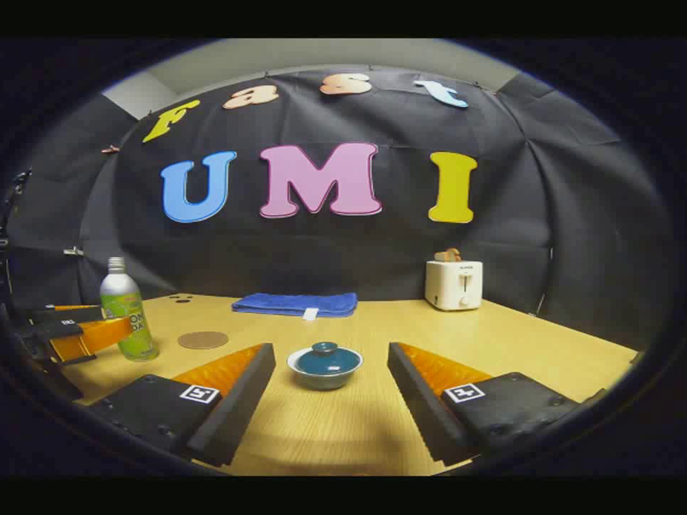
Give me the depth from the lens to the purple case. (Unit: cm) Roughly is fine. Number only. can't see any purple case
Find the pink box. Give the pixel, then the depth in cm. no pink box in view
